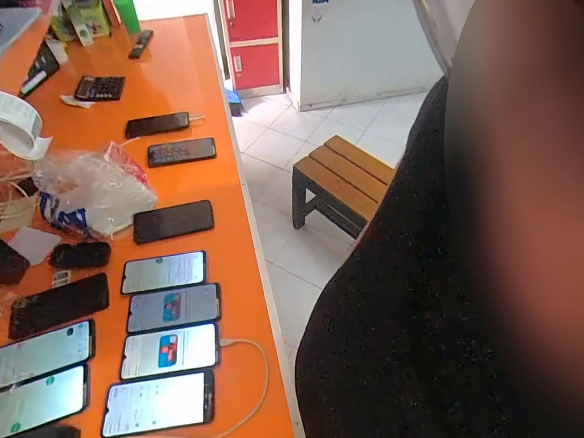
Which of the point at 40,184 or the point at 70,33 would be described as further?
the point at 70,33

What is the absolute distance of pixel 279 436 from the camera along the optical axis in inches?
23.64

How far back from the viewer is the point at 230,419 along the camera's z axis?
1.689ft

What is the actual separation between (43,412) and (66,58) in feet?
4.20

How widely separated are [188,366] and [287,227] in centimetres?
125.6

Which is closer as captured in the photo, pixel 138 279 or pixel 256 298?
pixel 138 279

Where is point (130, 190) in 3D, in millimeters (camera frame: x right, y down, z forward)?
(-350, -62, 718)

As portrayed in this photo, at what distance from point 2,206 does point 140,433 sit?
0.62 meters

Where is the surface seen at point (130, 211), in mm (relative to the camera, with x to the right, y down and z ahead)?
(-347, -17, 712)

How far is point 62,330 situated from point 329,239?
138.2 cm

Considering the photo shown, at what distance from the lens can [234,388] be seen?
0.54 metres

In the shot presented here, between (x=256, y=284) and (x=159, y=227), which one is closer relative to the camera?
(x=159, y=227)

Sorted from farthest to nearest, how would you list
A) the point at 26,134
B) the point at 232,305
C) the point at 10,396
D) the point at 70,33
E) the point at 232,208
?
1. the point at 70,33
2. the point at 232,305
3. the point at 232,208
4. the point at 10,396
5. the point at 26,134

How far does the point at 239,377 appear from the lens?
1.811 feet

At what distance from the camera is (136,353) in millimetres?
564

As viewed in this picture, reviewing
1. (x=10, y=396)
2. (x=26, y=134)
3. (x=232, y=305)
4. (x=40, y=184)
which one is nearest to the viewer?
(x=26, y=134)

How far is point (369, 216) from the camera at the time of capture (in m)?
1.35

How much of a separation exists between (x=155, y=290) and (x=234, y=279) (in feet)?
1.50

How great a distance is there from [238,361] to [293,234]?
1.23m

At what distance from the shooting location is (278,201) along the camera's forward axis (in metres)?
2.00

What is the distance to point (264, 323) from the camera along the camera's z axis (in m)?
1.15

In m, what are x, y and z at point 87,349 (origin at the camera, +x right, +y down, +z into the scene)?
(-0.350, 0.223, 0.569)

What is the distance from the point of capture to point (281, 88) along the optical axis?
2.74m
